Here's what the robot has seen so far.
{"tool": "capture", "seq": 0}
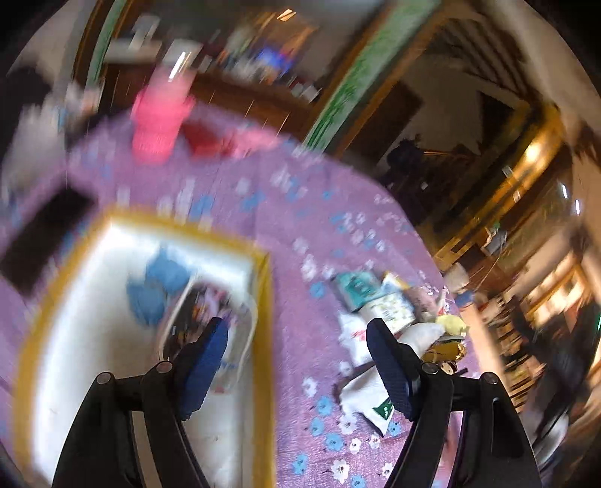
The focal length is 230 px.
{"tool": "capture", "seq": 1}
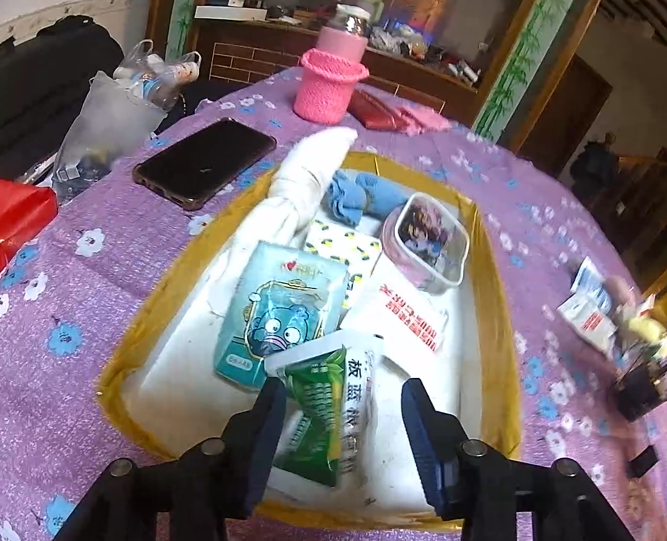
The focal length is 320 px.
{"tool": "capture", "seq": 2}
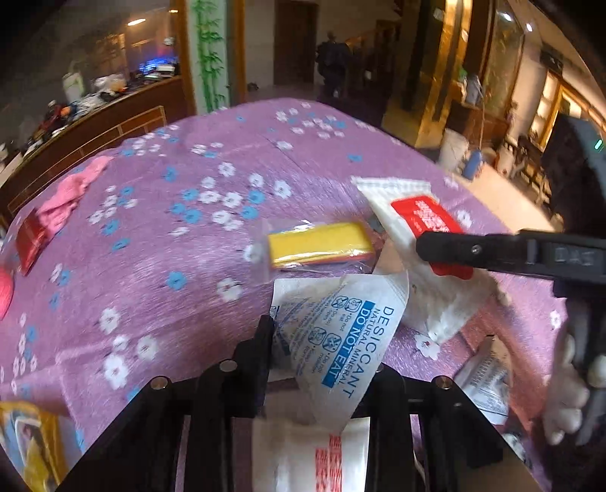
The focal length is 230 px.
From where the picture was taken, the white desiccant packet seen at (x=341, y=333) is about 8 cm away.
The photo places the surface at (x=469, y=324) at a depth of 16 cm.
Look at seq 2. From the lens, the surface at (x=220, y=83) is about 86 cm away.
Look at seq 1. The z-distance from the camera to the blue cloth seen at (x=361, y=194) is 27 cm.
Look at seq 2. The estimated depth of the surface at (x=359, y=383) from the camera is 7 cm.
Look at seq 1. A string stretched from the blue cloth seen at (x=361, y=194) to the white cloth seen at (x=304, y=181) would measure 5 cm.
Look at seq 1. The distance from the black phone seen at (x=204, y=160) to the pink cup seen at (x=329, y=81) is 22 cm.
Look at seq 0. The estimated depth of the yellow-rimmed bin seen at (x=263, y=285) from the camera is 21 cm.
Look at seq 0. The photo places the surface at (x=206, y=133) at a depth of 34 cm.
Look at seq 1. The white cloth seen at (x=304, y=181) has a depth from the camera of 24 cm.
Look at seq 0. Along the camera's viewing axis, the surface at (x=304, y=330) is 23 cm out.
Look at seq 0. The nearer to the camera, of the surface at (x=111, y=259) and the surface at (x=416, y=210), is the surface at (x=111, y=259).
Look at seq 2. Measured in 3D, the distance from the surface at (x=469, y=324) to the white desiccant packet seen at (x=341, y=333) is 16 cm.
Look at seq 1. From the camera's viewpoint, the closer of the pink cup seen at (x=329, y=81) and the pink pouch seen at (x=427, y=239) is the pink pouch.
